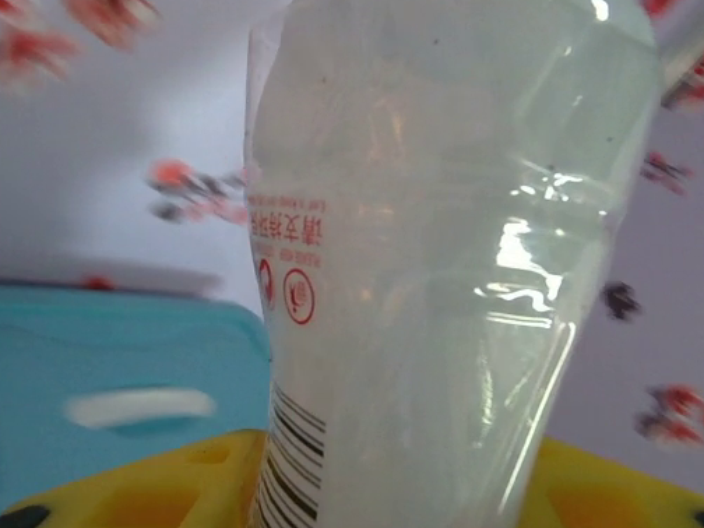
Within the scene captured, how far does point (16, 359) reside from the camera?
0.390 metres

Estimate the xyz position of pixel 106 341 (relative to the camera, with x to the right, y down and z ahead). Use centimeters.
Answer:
(-20.0, 6.3, 45.0)

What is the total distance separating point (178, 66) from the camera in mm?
410

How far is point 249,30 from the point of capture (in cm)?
41.9

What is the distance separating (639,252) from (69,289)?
0.727 metres

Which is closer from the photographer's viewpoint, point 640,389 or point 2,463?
point 2,463

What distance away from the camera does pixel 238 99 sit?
45.8 cm

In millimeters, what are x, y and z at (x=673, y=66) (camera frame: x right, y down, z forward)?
(457, -281, 758)

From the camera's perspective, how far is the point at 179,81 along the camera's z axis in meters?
0.419

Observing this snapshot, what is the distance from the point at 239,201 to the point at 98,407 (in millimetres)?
229

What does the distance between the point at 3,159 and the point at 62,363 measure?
15.3cm

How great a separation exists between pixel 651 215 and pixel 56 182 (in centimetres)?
74.3

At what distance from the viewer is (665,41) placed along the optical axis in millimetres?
736

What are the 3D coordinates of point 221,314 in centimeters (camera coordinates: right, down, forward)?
(-13.3, 5.2, 56.3)

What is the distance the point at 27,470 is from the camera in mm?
339

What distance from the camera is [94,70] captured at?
0.379 metres

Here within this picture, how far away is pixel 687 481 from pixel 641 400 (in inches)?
4.39

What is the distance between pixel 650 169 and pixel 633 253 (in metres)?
0.123

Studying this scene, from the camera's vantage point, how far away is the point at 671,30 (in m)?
0.722

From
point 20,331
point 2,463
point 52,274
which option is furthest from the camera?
point 52,274

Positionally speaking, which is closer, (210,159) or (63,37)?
(63,37)

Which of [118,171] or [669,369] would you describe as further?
[669,369]

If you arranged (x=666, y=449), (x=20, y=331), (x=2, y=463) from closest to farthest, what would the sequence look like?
(x=2, y=463)
(x=20, y=331)
(x=666, y=449)
